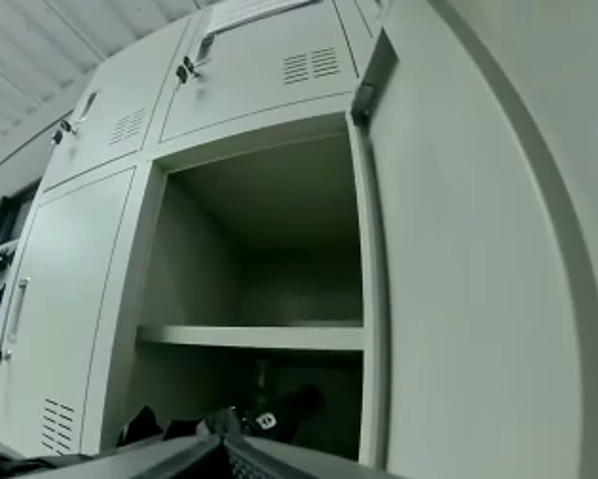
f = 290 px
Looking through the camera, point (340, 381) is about 0.530 meters away.
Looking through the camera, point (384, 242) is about 0.229 meters away.
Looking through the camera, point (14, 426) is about 0.211 meters away.
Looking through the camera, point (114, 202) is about 0.331 meters away.
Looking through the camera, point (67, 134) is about 0.483 meters away.
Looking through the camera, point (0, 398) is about 0.237 meters away.
